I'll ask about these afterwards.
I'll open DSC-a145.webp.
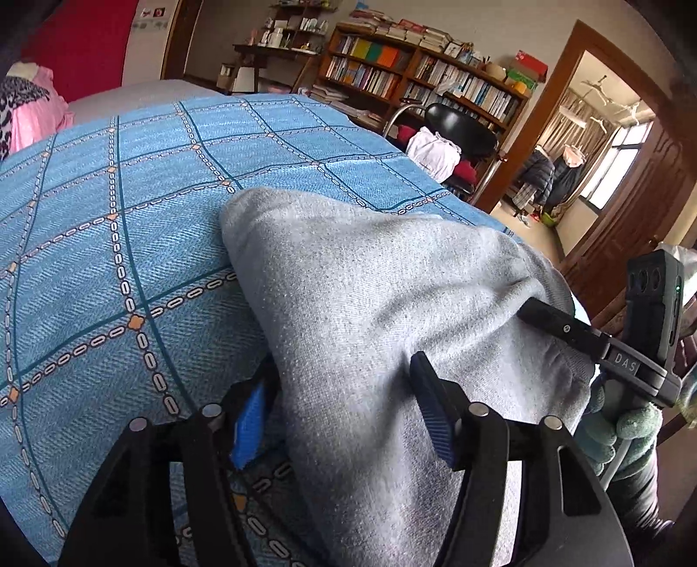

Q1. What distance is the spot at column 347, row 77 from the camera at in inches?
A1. 67.6 in.

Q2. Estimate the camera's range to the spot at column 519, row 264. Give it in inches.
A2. 7.6 in.

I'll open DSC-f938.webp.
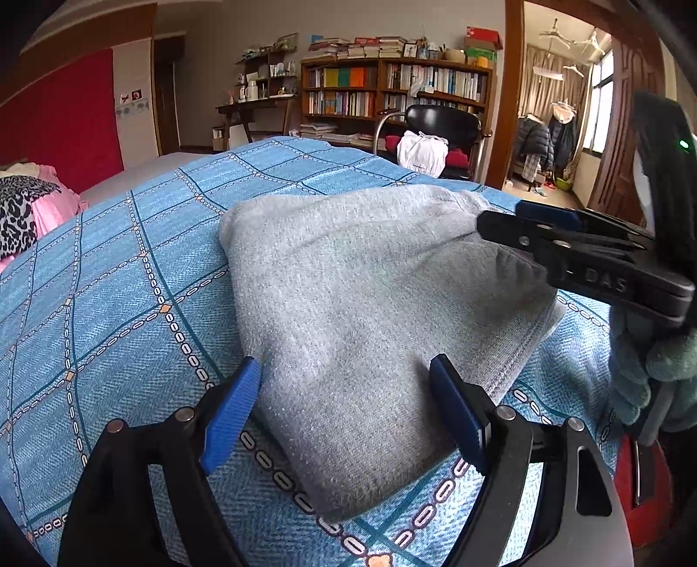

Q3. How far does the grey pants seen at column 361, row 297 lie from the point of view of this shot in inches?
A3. 5.6 in.

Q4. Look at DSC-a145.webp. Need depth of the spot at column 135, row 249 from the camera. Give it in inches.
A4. 6.5 in.

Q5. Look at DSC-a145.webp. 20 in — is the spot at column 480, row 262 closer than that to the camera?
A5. Yes.

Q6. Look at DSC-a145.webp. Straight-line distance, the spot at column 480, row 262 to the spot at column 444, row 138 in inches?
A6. 51.7 in.

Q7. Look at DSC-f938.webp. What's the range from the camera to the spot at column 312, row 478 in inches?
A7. 3.0 in.

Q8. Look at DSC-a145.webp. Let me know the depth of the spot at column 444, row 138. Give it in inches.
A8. 46.0 in.

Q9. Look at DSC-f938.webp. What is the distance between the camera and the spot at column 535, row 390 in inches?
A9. 5.5 in.

